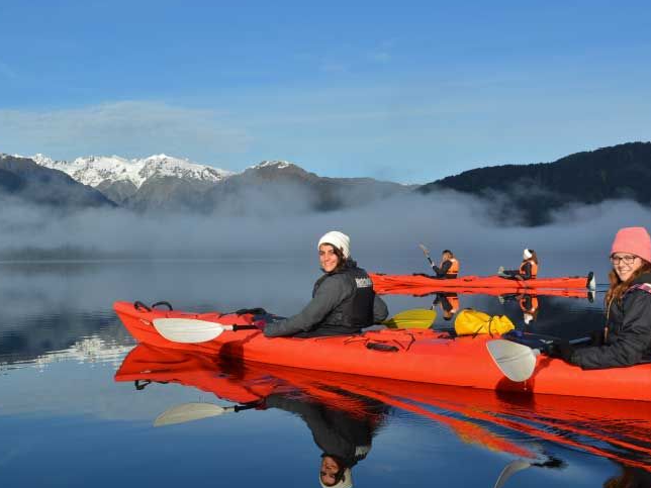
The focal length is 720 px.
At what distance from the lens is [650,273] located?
9.33 m

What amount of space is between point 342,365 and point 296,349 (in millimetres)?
967

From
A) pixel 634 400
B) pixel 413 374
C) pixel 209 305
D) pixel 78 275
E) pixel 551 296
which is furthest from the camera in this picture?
pixel 78 275

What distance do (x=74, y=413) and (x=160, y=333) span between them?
498 centimetres

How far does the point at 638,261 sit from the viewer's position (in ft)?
30.8

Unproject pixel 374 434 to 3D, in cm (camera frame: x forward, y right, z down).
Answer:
(889, 61, 238)

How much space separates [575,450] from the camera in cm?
799

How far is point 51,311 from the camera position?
88.2 feet

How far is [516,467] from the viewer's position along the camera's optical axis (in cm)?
750

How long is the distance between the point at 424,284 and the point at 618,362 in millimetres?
28027

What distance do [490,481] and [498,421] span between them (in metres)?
2.30

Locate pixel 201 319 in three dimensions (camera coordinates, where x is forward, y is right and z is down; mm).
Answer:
(14967, -2582, 1587)

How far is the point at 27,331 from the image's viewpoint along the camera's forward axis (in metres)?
20.4

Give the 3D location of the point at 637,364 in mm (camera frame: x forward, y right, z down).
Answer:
(9964, 4352, 1682)

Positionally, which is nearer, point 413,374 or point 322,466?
point 322,466

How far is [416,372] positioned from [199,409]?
354 cm

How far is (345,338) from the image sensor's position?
1255cm

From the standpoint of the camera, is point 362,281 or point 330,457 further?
point 362,281

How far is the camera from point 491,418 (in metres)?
9.48

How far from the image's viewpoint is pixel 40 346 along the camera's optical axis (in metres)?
17.5

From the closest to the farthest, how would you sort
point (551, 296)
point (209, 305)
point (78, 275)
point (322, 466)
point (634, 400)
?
point (322, 466)
point (634, 400)
point (209, 305)
point (551, 296)
point (78, 275)

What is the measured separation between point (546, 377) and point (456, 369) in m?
1.46
